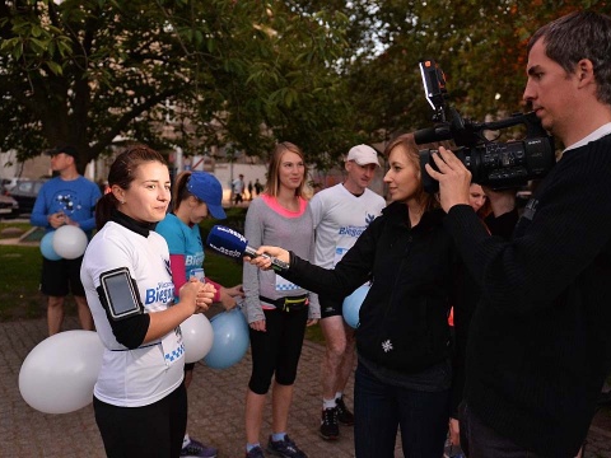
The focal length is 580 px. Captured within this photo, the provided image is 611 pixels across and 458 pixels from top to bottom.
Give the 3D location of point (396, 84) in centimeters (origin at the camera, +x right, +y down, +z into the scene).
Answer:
(304, -482, 1920)

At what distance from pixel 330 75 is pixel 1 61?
4.72 metres

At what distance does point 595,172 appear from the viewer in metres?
1.44

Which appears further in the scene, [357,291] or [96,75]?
[96,75]

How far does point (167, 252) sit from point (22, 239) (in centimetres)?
1624

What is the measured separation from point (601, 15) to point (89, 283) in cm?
201

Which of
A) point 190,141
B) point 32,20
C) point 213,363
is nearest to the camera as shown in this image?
point 213,363

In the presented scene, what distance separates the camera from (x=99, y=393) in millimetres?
2458

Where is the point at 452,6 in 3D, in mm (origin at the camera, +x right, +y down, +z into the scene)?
(2684, -4052, 10446)

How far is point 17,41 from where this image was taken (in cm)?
546

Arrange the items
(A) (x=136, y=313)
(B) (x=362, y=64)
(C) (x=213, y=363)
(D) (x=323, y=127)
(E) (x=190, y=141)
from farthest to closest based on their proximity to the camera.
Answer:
1. (B) (x=362, y=64)
2. (E) (x=190, y=141)
3. (D) (x=323, y=127)
4. (C) (x=213, y=363)
5. (A) (x=136, y=313)

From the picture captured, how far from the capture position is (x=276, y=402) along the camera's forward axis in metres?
4.17

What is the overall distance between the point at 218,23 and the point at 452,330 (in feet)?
18.1

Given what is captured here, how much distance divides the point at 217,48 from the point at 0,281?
647 cm

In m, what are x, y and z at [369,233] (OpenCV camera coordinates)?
(0.32, 0.02, 2.87)

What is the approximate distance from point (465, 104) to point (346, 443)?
9.94 metres

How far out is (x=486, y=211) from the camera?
11.5ft

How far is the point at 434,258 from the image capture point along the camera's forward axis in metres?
2.50

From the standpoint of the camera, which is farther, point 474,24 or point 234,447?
point 474,24

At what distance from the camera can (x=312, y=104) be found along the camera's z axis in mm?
7679

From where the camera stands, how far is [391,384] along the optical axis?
257 centimetres

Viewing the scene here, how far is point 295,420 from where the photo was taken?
4871 millimetres

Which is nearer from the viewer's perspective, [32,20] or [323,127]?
[32,20]
